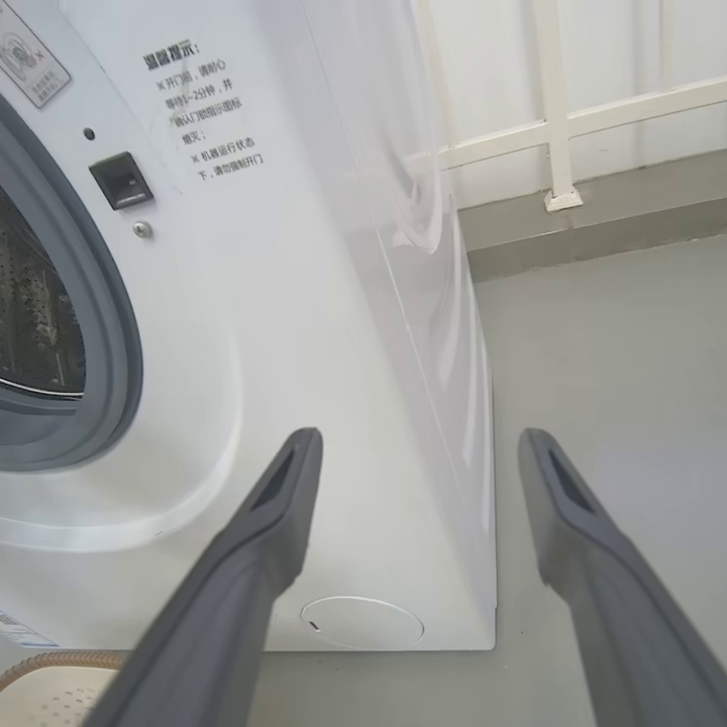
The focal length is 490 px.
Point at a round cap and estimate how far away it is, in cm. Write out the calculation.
Position in the image: (361, 622)
Edges: (301, 616), (423, 629)
Span in the image = sqrt((423 - 301)^2 + (629 - 616)^2) = 123 px
Physical span: about 10.4 cm
Depth = focal length * physical span / span in the image = 490 * 10.4 / 123 = 41.4 cm
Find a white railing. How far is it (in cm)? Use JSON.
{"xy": [556, 122], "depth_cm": 87.8}
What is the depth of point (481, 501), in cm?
45.4
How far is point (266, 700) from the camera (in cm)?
46.3
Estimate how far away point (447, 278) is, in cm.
45.1
